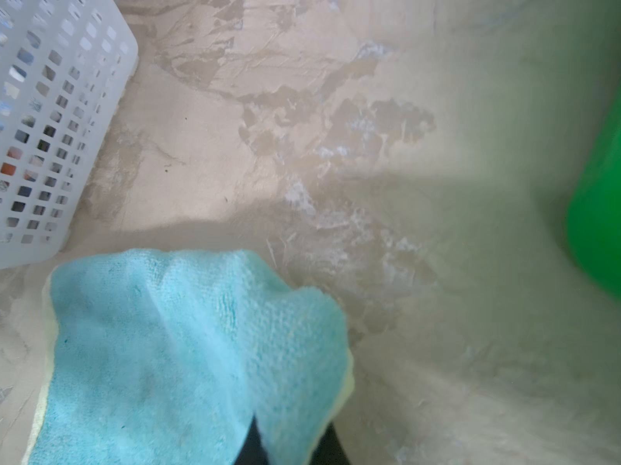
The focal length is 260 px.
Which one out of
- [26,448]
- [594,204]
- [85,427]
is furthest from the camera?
[26,448]

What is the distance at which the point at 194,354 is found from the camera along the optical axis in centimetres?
14.1

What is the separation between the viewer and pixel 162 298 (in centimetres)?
14.1

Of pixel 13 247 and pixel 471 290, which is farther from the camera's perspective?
pixel 13 247

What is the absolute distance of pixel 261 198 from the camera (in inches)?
6.85

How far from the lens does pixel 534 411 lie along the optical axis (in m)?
0.127

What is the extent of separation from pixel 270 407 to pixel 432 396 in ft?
0.336

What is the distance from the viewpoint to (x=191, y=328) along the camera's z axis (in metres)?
0.138

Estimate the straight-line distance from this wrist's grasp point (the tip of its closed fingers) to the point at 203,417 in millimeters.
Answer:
81

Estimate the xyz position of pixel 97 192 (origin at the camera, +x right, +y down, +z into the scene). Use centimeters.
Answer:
(-18.3, -3.2, 20.9)

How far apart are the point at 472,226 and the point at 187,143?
0.197 m

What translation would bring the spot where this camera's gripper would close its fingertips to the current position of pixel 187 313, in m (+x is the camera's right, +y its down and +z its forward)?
(-0.058, -0.008, 0.043)

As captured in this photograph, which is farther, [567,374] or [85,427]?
[85,427]

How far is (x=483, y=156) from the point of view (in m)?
0.149

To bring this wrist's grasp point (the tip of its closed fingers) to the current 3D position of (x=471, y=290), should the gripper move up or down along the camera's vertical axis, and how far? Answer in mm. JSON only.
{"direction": "up", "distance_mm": 22}

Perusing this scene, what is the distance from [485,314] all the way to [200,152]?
0.663 ft

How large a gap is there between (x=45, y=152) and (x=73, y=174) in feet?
0.093

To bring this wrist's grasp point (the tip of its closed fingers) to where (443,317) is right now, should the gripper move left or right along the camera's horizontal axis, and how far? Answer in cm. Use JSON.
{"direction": "right", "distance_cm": 7.6}

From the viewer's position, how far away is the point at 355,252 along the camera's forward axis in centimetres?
15.5

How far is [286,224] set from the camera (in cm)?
16.7

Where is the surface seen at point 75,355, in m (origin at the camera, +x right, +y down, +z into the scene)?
(-0.163, 0.080, 0.169)

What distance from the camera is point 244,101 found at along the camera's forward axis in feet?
0.624

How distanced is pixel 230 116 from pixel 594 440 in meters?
0.252

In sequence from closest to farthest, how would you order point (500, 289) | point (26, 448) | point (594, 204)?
point (594, 204)
point (500, 289)
point (26, 448)

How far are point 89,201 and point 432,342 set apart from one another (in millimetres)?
273

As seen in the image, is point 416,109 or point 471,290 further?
point 416,109

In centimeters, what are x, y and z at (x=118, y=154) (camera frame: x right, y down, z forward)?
(-16.6, -6.3, 21.1)
